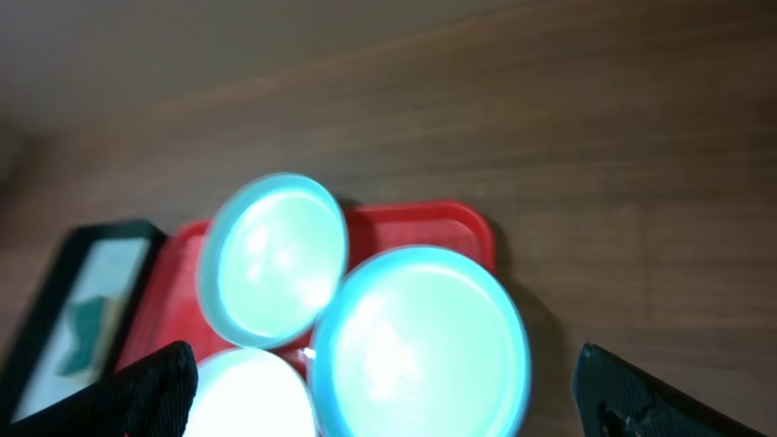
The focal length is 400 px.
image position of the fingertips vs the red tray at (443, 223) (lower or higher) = Lower
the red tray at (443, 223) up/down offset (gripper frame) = Down: 9.2 centimeters
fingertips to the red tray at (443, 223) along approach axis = 27.1 centimeters
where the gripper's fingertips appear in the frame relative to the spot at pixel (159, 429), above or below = Above
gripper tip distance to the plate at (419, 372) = 24.5 centimeters
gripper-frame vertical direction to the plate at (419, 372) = Down
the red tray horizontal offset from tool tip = Right: 5.5 centimeters
